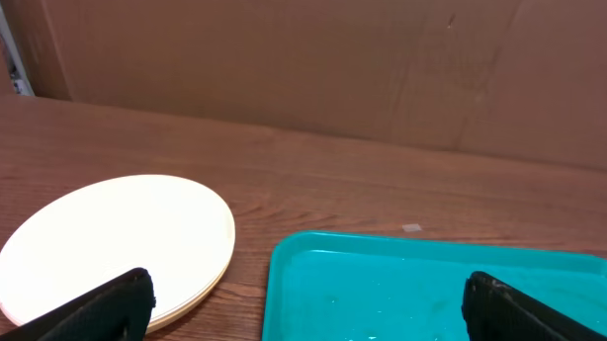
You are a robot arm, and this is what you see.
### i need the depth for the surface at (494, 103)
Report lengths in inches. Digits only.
22.5

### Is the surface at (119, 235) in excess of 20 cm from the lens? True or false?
true

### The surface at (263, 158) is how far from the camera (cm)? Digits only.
49.9

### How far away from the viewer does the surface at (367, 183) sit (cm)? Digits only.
47.7

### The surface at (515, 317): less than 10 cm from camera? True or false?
true

